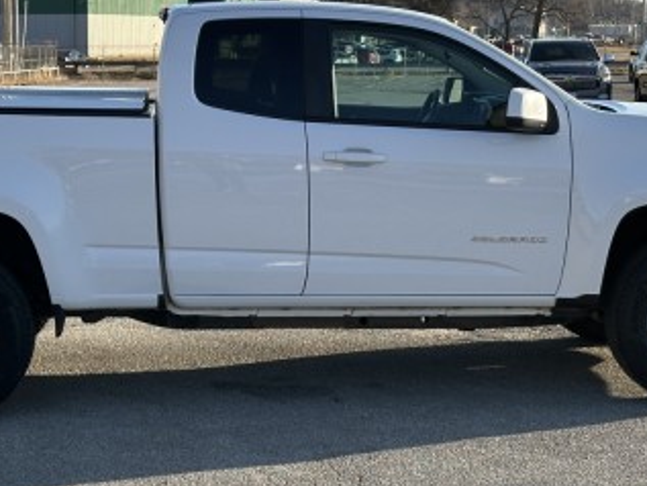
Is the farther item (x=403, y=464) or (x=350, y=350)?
(x=350, y=350)

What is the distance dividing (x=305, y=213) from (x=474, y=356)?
1909 millimetres

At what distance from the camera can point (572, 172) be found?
6917mm

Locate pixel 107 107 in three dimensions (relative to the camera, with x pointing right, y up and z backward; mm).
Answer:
(-1035, 649, -6766)

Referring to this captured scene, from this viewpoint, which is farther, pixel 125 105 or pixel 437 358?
pixel 437 358

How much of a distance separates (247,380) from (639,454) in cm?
223

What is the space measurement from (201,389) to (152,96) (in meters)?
1.54

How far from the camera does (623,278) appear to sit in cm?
706

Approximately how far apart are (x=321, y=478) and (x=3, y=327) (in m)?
1.77

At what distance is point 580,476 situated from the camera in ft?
19.5

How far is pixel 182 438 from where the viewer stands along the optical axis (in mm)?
6480

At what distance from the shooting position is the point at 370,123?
6.86 m

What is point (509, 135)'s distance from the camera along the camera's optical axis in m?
6.90

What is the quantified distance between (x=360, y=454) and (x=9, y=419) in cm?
176

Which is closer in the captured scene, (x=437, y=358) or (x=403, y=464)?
(x=403, y=464)

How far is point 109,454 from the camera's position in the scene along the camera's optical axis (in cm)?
620

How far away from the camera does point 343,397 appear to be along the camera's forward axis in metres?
7.23

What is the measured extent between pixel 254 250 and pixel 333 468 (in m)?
1.27

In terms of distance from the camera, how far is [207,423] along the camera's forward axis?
673cm

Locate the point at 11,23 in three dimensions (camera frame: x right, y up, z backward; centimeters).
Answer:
(-1341, 943, -6065)

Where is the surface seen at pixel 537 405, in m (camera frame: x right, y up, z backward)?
(1.07, -0.81, -7.11)
